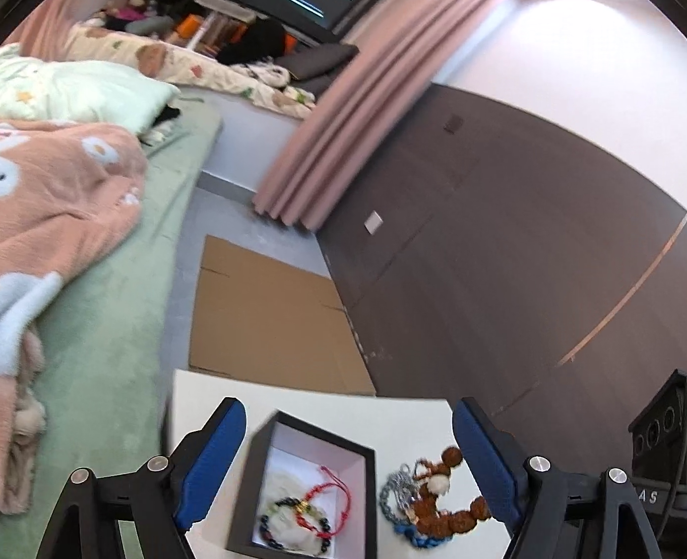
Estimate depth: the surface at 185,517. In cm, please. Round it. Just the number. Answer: 5
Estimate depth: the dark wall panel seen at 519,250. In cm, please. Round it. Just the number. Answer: 81
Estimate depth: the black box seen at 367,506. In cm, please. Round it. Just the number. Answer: 20
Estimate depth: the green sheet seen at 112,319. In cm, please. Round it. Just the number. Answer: 24
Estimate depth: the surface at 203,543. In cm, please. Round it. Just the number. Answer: 14
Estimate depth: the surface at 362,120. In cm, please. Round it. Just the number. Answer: 135
